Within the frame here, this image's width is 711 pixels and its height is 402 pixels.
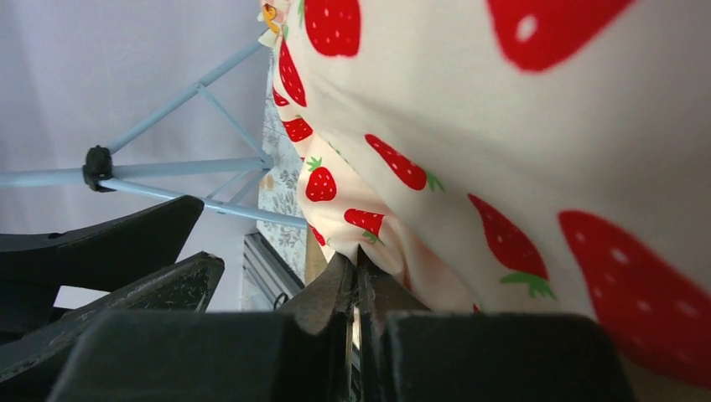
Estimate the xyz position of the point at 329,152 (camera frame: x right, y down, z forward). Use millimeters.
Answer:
(-11, -20, 136)

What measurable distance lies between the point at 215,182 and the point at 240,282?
246mm

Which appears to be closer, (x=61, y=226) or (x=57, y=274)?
(x=57, y=274)

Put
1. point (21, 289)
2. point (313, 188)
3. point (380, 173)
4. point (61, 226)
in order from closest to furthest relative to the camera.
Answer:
point (380, 173)
point (313, 188)
point (21, 289)
point (61, 226)

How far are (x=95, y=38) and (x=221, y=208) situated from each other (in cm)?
29.1

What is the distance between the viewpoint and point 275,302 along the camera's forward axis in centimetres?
63.5

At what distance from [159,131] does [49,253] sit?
41.5cm

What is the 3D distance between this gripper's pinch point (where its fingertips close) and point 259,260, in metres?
0.571

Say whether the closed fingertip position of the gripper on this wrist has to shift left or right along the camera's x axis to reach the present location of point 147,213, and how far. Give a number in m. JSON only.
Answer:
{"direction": "left", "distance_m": 0.121}

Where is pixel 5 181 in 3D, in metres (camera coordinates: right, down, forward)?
(-0.410, -0.028, 0.417)

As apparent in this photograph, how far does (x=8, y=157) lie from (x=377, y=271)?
597 mm

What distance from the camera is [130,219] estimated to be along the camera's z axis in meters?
0.206

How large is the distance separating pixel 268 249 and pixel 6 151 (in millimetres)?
392

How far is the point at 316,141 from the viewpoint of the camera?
0.140 metres

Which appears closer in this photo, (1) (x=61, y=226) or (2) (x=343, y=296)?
(2) (x=343, y=296)

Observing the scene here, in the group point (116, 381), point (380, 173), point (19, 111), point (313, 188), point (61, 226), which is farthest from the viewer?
point (61, 226)

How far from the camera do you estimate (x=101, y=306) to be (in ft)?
0.478

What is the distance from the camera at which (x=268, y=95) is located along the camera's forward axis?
0.587 m

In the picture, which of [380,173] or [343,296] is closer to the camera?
[343,296]

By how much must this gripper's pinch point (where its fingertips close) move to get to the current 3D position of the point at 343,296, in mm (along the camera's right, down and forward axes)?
(-3, 4, -61)

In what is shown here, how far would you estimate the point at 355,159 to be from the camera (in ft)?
0.392

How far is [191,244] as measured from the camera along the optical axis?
0.682 metres

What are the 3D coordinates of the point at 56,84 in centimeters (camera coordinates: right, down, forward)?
(-39.5, -15.8, 46.8)

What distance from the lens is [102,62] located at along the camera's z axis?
48.6 cm

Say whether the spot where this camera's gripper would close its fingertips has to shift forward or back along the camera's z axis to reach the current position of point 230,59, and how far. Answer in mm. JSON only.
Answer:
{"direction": "forward", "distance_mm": 403}

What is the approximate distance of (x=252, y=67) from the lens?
584mm

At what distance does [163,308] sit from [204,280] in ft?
0.066
